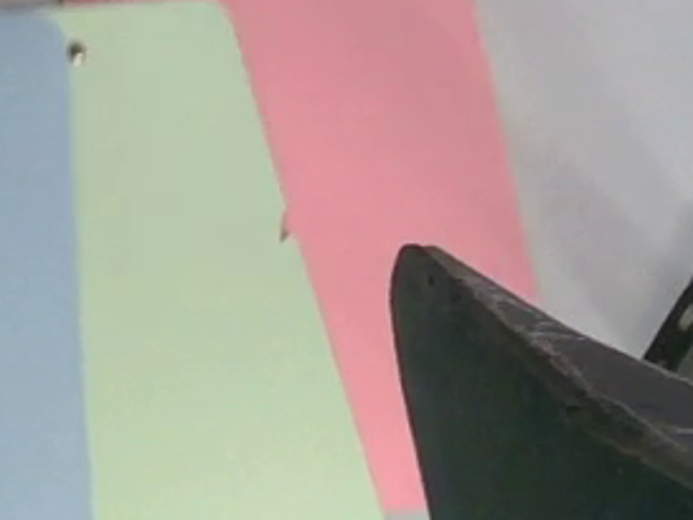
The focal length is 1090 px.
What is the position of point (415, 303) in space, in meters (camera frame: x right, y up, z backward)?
(0.008, -0.005, -0.141)

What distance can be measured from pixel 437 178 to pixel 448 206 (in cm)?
1.3

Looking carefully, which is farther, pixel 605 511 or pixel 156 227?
pixel 156 227

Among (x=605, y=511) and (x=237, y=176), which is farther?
(x=237, y=176)

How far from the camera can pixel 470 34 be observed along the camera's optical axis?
548 millimetres

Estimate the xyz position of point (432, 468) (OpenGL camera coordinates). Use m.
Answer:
(0.009, -0.024, -0.136)

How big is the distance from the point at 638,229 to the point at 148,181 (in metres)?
0.28

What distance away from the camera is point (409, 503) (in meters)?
0.45

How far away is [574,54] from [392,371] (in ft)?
0.74

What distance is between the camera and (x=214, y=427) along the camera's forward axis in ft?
1.34

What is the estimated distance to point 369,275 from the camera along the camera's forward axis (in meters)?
0.47

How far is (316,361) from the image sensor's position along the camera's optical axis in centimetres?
44.0

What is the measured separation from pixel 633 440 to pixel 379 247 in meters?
0.39

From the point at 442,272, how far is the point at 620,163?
18.71 inches

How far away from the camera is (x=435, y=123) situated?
20.29 inches

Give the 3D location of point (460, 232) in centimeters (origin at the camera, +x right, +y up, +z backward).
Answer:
(4.8, 1.4, -50.6)

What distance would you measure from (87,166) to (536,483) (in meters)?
0.32

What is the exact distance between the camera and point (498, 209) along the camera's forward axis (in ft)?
1.72

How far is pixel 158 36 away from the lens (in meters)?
0.43

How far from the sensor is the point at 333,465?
0.43m
